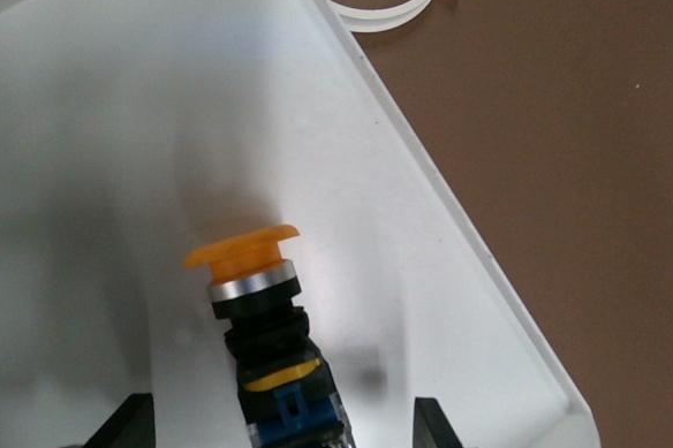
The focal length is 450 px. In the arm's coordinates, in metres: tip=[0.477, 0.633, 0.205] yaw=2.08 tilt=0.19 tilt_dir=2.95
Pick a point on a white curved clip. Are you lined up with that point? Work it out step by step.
White curved clip: pixel (358, 20)
Spot straight below the gripper: (288, 408)
Offset right in the image ≈ 0.075 m
Offset up in the image ≈ 0.257 m
Image right, in the arm's axes = (cos(yaw), sin(yaw)) = (cos(2.08), sin(2.08)) = (-0.487, 0.873)
Image up, in the arm's axes = (-sin(yaw), cos(yaw)) = (-0.873, -0.487)
Move = offset right · image right + offset up · image up = 0.075 · (-0.487, 0.873) + 0.257 · (-0.873, -0.487) = (-0.261, -0.060) m
Goal = tip + move = (0.477, 0.633) + (-0.261, -0.060) = (0.216, 0.573) m
Length of the move = √((-0.261)² + (-0.060)²) = 0.268 m
Lined up (within 0.02 m)? 0.268 ≥ 0.02, so no
